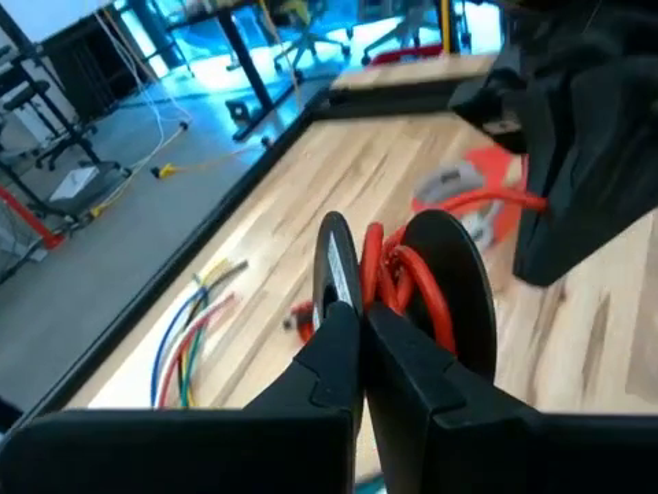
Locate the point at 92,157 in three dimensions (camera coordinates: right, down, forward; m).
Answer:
(-1.921, -0.729, 3.507)

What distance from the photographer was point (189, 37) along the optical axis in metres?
4.637

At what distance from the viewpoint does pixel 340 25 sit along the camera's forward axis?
344.0 centimetres

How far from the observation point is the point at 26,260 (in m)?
2.958

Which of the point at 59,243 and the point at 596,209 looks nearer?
the point at 596,209

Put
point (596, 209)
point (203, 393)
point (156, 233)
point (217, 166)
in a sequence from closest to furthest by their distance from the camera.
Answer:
point (596, 209)
point (203, 393)
point (156, 233)
point (217, 166)

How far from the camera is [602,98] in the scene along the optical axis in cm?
15.6

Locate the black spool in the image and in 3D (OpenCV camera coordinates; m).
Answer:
(451,280), at (0.034, 0.009, 0.124)

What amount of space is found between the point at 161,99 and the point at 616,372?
4.990 meters

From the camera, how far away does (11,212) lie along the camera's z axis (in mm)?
3114

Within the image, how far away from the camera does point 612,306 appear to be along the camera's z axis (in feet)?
1.130

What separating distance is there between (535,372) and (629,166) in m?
0.209

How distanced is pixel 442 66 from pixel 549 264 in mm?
663

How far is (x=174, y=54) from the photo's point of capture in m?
4.772

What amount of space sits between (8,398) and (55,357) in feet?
0.821

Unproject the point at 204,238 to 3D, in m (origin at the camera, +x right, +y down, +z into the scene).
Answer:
(-0.175, -0.013, 0.618)

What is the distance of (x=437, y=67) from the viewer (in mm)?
748

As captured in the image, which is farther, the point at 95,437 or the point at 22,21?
the point at 22,21
